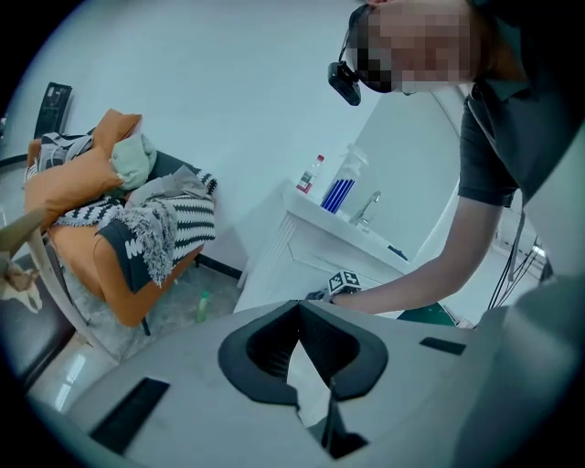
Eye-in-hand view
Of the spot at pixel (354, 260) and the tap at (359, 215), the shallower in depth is the spot at pixel (354, 260).
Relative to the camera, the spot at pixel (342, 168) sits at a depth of 399 millimeters.
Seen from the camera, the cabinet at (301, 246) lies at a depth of 413 millimeters.
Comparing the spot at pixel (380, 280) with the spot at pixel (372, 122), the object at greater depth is the spot at pixel (372, 122).
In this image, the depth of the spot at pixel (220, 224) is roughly 826 millimeters.
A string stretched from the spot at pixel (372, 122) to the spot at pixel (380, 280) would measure 1120 millimeters.
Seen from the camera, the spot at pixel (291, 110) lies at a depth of 615 millimeters.
